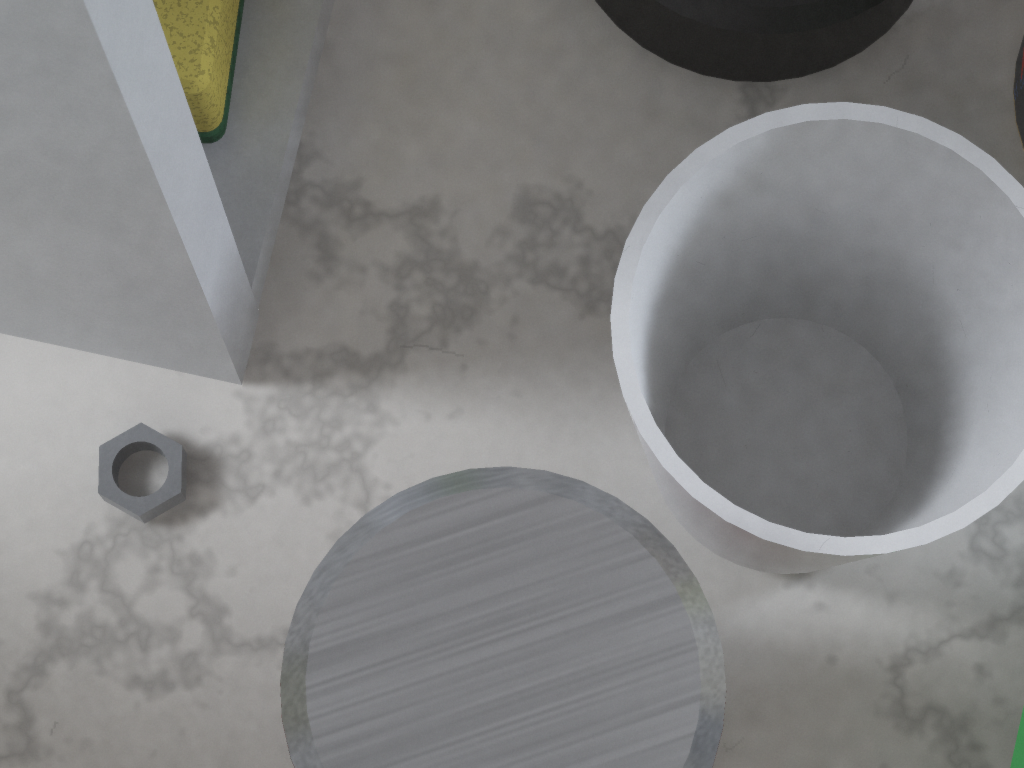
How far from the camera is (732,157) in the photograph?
43.7 centimetres

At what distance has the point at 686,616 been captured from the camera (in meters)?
0.38

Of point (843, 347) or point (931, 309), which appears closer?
point (931, 309)

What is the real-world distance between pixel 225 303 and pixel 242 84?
0.06 meters

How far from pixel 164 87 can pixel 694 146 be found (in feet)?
0.57

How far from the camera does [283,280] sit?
52.1 cm

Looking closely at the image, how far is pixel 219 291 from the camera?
1.525 ft

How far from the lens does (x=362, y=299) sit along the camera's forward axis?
0.52 metres

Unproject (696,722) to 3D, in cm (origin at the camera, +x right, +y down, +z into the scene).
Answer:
(2.7, 4.9, 38.0)

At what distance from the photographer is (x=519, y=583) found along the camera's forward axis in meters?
0.39

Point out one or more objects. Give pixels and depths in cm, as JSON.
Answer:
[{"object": "nut", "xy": [130, 446], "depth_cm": 50.7}]

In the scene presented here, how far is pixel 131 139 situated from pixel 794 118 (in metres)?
0.12

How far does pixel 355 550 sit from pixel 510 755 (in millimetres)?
38

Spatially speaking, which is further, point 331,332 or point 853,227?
point 331,332

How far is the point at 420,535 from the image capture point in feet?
1.27

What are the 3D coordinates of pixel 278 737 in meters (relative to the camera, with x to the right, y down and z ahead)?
(-0.045, 0.068, 0.501)

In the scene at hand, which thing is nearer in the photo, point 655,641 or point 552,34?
point 655,641

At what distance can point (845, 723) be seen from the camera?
0.50m
